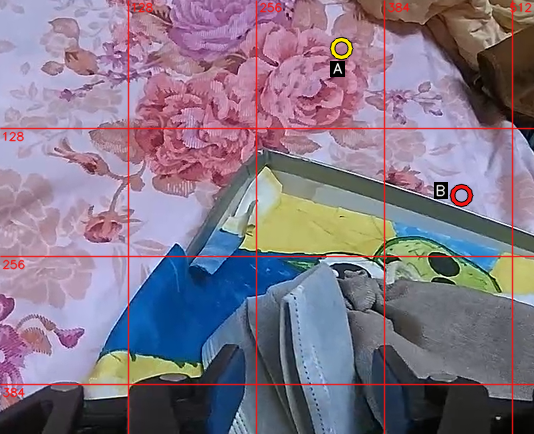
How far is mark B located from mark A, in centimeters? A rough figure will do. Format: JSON {"value_cm": 21}
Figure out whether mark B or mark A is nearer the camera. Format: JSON {"value": "mark B"}
